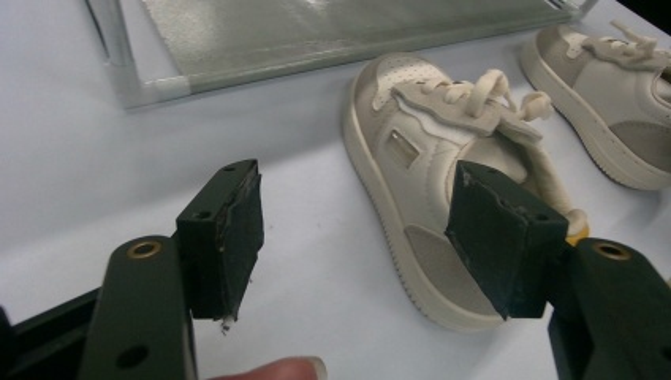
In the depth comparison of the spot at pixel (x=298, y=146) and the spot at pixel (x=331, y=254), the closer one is the spot at pixel (x=331, y=254).
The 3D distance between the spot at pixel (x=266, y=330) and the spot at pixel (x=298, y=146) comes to ten centimetres.
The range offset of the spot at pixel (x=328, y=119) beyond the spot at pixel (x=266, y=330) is seven centimetres.
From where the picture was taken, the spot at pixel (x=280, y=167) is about eighteen centimetres away.
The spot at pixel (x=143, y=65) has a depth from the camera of twenty centimetres.
